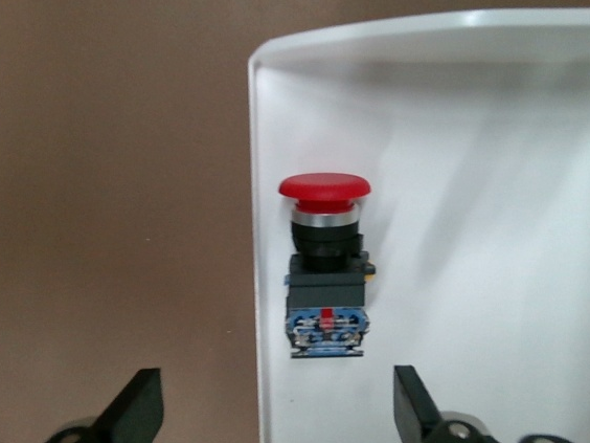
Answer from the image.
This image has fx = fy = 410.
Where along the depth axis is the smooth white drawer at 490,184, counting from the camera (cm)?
About 21.5 centimeters.
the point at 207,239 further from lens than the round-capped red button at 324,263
Yes.
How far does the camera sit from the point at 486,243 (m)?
About 0.223 meters.
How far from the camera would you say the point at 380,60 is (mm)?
About 182 millimeters.
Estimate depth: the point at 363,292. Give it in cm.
About 19.9 centimeters.
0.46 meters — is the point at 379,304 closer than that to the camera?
Yes.
